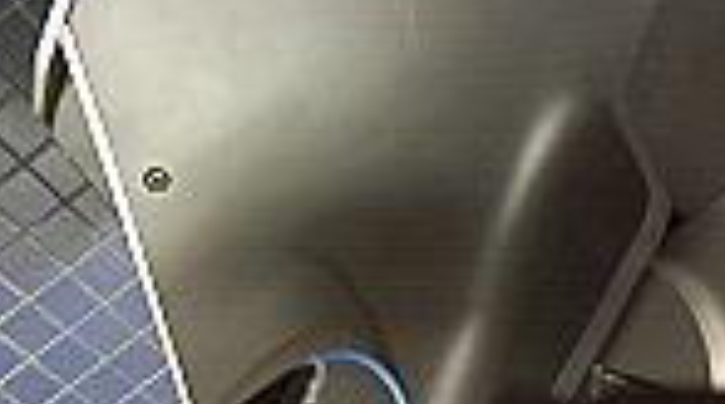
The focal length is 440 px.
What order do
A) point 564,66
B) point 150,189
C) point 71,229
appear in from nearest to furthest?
point 150,189, point 564,66, point 71,229

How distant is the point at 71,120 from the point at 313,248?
10.3 centimetres

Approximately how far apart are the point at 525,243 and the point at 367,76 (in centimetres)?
9.7

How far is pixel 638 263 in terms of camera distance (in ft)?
0.529

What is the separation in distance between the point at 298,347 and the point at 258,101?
10.0 centimetres

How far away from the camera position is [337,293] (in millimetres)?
183

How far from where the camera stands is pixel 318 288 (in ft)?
0.593

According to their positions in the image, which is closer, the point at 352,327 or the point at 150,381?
the point at 352,327

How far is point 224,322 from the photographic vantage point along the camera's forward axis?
0.568 ft

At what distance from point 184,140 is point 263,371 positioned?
0.097 metres

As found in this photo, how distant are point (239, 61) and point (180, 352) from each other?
0.114 m

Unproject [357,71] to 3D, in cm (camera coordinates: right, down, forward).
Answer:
(-0.2, -5.2, 17.6)

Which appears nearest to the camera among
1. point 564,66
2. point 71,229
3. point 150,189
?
point 150,189

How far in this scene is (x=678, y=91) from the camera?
244 mm

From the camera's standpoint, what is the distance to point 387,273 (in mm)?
187

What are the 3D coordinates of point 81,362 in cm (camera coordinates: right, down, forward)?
(-32.1, 18.3, 50.2)

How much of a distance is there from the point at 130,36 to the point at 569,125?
17.7 centimetres

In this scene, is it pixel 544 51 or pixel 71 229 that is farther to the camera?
pixel 71 229

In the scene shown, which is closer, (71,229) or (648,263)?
(648,263)

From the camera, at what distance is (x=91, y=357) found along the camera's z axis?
19.79 inches

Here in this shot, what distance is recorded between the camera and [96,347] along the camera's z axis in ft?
1.641

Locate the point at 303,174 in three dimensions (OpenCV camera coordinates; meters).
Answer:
(-0.023, -0.011, 0.176)

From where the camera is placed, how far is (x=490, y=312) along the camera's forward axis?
0.627 ft
